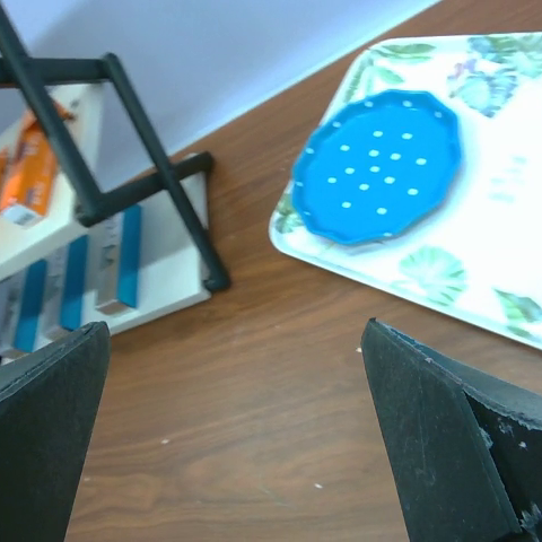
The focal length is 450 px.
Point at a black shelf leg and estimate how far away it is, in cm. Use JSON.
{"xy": [218, 281], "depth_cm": 57.2}
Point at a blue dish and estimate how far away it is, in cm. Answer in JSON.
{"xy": [376, 168], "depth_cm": 50.3}
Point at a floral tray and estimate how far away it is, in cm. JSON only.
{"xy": [498, 260], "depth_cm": 40.5}
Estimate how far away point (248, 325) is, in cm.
54.8
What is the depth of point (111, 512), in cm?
57.1
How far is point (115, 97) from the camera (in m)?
0.681
